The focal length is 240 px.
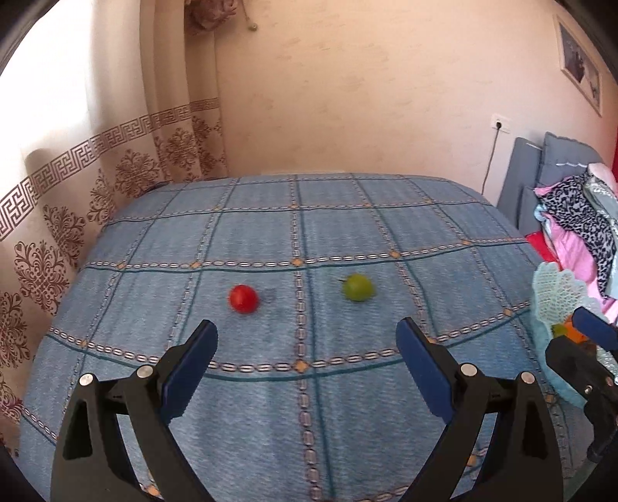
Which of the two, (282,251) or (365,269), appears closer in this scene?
(365,269)

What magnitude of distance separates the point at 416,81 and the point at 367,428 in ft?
4.12

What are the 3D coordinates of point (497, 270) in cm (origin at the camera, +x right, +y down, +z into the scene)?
(27.3, 2.2, 25.7)

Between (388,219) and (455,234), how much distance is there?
11.4 cm

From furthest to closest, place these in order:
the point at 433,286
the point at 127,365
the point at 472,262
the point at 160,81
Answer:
the point at 160,81
the point at 472,262
the point at 433,286
the point at 127,365

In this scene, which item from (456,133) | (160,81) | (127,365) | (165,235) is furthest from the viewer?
(456,133)

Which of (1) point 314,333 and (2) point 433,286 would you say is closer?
(1) point 314,333

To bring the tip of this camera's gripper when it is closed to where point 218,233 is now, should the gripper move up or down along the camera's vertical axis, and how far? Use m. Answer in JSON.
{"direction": "up", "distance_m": 0.065}

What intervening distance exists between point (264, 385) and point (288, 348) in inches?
1.59

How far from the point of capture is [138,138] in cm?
40.9

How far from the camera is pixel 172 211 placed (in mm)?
369

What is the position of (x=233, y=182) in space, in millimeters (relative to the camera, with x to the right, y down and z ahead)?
(-153, -153, 469)

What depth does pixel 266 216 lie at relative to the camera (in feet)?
1.17

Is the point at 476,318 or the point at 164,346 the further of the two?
the point at 476,318

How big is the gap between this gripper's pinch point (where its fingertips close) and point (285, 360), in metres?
0.08

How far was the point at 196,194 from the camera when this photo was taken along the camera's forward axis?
42.5 centimetres

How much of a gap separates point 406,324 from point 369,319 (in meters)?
0.12

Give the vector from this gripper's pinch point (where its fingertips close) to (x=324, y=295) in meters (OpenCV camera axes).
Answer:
(0.020, 0.007, 0.115)

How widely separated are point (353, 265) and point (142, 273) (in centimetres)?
26.9

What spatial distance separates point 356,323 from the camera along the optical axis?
8.65 inches

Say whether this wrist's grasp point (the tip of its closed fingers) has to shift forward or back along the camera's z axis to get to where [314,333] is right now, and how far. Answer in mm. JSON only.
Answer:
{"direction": "forward", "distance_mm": 81}

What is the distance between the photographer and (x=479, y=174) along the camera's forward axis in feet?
3.60

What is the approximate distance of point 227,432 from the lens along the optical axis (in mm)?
137

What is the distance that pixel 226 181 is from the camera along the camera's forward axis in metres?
0.48

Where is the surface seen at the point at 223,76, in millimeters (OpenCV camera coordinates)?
(-369, -796, 787)

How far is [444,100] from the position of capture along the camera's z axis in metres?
0.85

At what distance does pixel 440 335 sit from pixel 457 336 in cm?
2.1
